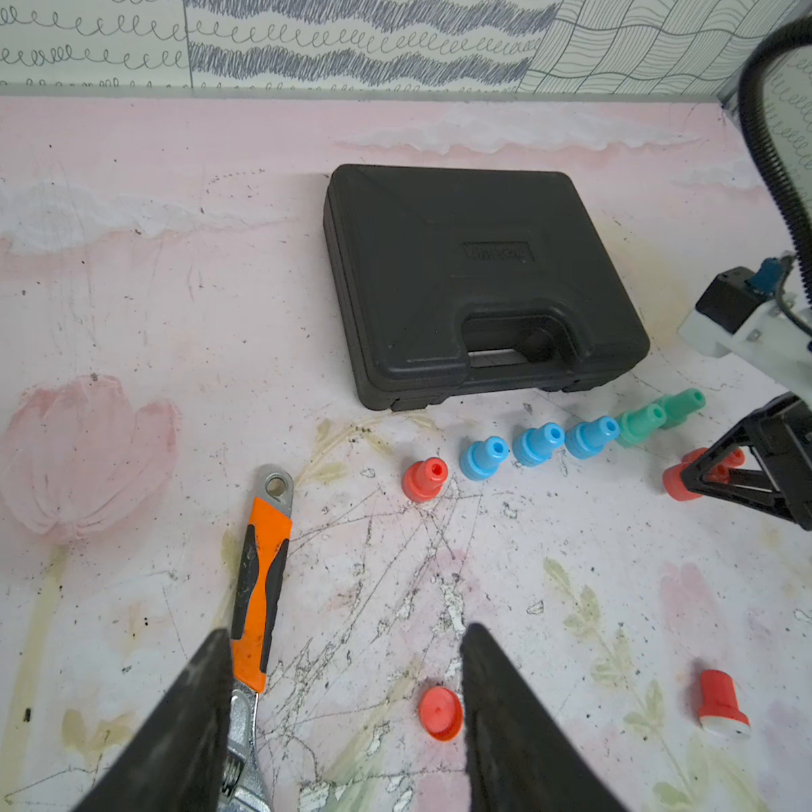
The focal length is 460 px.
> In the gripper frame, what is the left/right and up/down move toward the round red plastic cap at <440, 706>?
Aligning the claw with the round red plastic cap at <440, 706> in the end effector's frame takes 57 millimeters right and 199 millimeters down.
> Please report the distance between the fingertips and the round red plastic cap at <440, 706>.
The fingertips are 233 millimeters from the round red plastic cap at <440, 706>.
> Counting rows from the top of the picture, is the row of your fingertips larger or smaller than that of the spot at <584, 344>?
The row number is larger for the fingertips.
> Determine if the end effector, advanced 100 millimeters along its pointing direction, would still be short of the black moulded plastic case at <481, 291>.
yes
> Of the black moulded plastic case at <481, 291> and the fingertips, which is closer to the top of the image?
The black moulded plastic case at <481, 291> is closer to the top edge than the fingertips.
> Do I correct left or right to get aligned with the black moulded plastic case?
Right, judging by the image.
